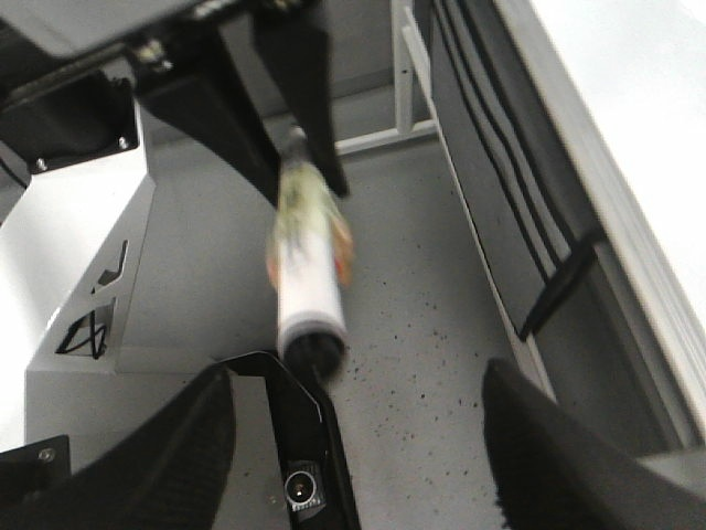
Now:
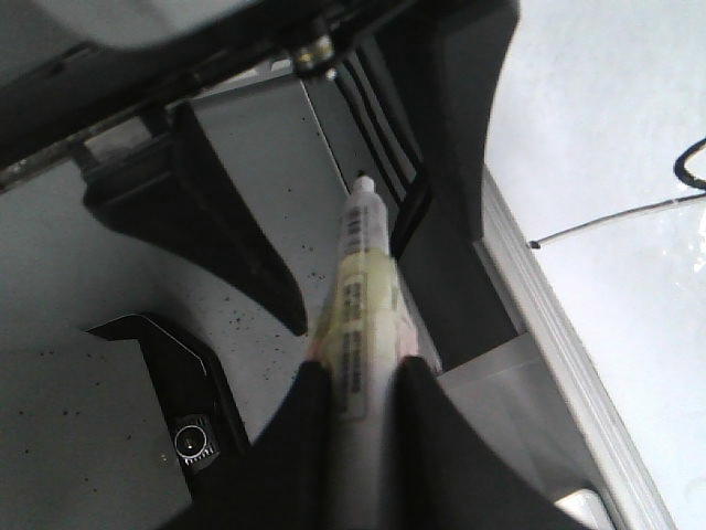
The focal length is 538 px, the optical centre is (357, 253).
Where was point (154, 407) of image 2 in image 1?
[271, 447]
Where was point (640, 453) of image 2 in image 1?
out of view
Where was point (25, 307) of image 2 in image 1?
[171, 331]
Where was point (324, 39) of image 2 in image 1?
moved
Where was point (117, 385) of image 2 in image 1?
[242, 420]
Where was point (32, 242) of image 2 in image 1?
[185, 273]
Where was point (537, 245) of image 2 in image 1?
out of view
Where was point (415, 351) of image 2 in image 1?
moved
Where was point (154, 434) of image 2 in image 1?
[269, 474]
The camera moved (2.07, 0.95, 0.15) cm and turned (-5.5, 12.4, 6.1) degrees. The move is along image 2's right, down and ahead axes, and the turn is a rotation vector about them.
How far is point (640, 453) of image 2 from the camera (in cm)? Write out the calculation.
Same point in image 1: out of view, so can't triangulate
Depth ~ 24.4 cm
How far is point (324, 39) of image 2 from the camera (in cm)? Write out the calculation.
Same point in image 1: it moved, so can't triangulate
Depth ~ 11.1 cm
